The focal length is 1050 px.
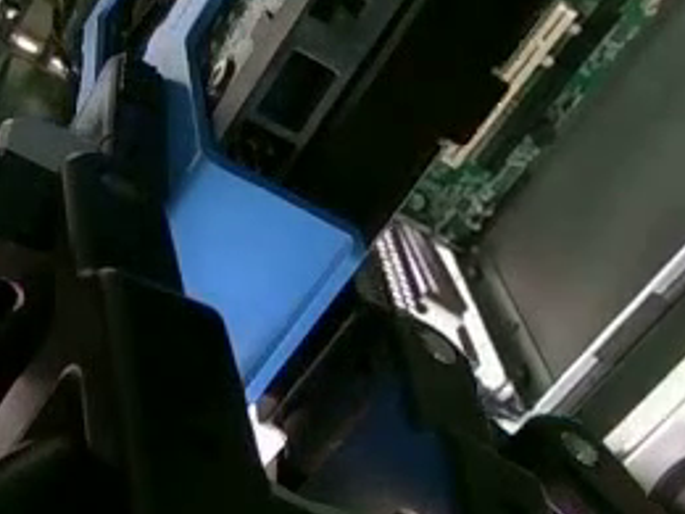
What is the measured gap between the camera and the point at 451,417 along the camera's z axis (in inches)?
4.66

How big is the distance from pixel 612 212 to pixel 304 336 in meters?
0.308

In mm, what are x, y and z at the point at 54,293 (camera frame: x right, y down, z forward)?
(-31, 4, 108)

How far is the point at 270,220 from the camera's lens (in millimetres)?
128

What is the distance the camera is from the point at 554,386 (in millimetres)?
389

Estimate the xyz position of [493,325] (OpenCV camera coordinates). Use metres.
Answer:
(0.064, 0.030, 0.471)

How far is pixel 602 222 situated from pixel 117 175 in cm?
33.6

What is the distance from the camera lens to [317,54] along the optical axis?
5.12 inches

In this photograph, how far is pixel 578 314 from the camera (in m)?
0.409

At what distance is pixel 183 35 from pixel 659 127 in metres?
0.304

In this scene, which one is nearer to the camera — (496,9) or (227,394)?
(227,394)

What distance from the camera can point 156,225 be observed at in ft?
0.365

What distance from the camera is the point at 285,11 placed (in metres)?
0.134

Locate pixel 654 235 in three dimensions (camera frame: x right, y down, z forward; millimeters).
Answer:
(108, -8, 390)

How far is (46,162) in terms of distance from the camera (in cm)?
11.8

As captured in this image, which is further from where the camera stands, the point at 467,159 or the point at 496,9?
the point at 467,159

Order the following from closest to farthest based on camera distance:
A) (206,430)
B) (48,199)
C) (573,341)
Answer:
(206,430) → (48,199) → (573,341)

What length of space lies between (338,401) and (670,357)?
27.2cm

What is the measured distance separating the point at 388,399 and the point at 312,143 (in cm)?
3.3

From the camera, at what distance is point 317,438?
0.131m

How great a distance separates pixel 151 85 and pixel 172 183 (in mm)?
32

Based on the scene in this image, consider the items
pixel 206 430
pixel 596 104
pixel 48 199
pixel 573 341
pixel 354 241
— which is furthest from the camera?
pixel 596 104

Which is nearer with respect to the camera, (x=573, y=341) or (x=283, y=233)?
(x=283, y=233)
